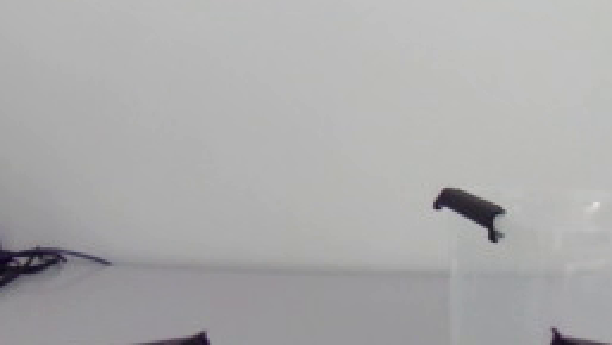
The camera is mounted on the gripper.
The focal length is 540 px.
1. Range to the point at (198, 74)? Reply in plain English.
The distance between the camera and the point at (198, 74) comes out to 77.9cm.
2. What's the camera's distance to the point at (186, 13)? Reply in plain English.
The point at (186, 13) has a depth from the camera of 76.7cm.
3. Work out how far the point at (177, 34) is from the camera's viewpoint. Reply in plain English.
Seen from the camera, the point at (177, 34) lies at a depth of 77.2cm.
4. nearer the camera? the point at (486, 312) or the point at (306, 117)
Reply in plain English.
Looking at the point at (486, 312) and the point at (306, 117), what sits nearer the lens is the point at (486, 312).
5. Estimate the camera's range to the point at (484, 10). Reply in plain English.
The z-distance from the camera to the point at (484, 10) is 74.6cm.
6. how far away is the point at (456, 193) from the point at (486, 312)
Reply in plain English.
A straight line from the point at (486, 312) to the point at (456, 193) would be 10.2cm long.
